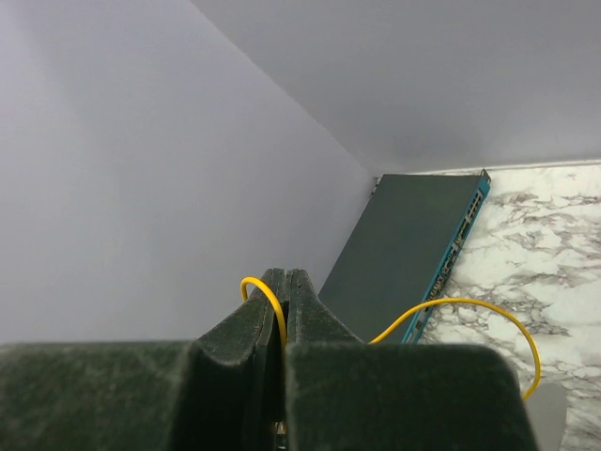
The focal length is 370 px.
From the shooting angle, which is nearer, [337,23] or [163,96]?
[337,23]

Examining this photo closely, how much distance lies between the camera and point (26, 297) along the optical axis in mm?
657

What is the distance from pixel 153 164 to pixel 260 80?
13.35 inches

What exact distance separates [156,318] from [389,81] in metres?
0.699

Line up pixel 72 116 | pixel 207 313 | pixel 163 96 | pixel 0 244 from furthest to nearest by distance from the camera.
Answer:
pixel 207 313
pixel 163 96
pixel 72 116
pixel 0 244

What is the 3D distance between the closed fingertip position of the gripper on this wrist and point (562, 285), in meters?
0.639

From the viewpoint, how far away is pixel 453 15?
1.859 feet

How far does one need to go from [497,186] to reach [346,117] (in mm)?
388

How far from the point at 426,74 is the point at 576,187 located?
0.348 meters

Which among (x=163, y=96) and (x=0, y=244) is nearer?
(x=0, y=244)

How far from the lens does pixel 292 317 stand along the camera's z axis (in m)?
0.092

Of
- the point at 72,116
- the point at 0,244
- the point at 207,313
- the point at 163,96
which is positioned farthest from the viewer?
the point at 207,313

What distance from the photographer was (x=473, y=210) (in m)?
0.785

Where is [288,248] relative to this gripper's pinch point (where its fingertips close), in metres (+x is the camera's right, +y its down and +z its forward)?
(-0.031, 0.036, 0.827)

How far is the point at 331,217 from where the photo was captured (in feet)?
3.461

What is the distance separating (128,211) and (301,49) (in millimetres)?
499

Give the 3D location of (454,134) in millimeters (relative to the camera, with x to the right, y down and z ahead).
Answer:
(332, -204, 806)

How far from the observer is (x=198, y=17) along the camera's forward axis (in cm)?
80.8

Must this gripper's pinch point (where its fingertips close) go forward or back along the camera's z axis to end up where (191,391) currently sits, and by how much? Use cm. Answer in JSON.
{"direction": "back", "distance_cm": 11.6}

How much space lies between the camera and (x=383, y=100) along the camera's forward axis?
0.814 m

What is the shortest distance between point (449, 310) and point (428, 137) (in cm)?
39.5

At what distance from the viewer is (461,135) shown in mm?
798

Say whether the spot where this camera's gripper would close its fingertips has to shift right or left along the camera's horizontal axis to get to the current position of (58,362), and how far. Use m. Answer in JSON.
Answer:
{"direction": "left", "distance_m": 0.016}

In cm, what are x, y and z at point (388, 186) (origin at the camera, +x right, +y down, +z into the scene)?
(22.7, -10.9, 98.4)

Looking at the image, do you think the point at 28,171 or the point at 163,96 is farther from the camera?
the point at 163,96

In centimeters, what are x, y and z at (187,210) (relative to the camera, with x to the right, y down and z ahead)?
(-25.6, -3.7, 81.6)

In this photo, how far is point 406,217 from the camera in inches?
34.57
